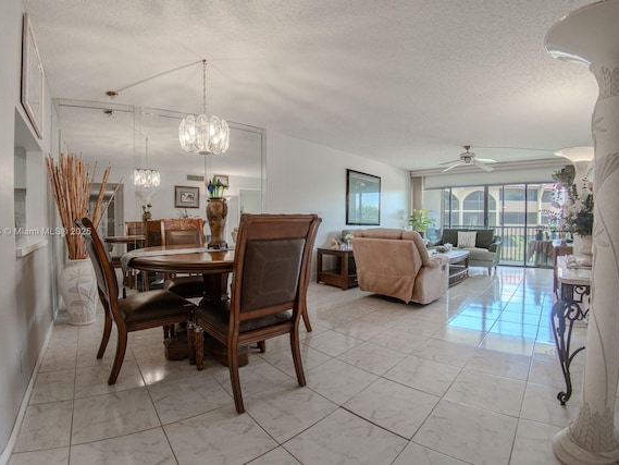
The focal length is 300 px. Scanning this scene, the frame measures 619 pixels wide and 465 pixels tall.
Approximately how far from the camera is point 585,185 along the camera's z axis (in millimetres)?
2301

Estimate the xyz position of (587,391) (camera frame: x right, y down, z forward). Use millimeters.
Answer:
(1149, 656, 1282)

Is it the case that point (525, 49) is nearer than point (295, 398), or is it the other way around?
point (295, 398)

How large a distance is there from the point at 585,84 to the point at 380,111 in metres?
1.88

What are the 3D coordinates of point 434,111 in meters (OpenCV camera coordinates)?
(1.47, -1.43, 3.61)

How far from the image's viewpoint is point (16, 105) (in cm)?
161

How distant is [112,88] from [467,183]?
7.50 m

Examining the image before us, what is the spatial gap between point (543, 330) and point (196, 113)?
4.27 metres

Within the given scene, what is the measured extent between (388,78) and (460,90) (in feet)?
2.68

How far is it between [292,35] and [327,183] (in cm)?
341

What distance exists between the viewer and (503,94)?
3103 mm

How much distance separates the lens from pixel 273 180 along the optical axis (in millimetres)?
4485

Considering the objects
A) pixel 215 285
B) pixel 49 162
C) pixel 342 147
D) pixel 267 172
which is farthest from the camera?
pixel 342 147

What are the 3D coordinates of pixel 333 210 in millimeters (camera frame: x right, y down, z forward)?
(432, -402, 5548)

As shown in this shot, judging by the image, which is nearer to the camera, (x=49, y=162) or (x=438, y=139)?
(x=49, y=162)

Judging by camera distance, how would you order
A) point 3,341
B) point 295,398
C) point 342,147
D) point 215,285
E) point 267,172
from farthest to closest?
point 342,147 > point 267,172 > point 215,285 > point 295,398 > point 3,341

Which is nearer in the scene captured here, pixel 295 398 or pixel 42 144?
pixel 295 398

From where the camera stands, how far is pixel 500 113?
12.0 ft

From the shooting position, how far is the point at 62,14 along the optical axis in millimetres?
1838

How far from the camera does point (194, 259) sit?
176 centimetres

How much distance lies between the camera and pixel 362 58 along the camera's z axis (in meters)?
2.40

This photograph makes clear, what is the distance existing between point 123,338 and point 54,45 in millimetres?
2176

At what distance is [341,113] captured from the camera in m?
3.73
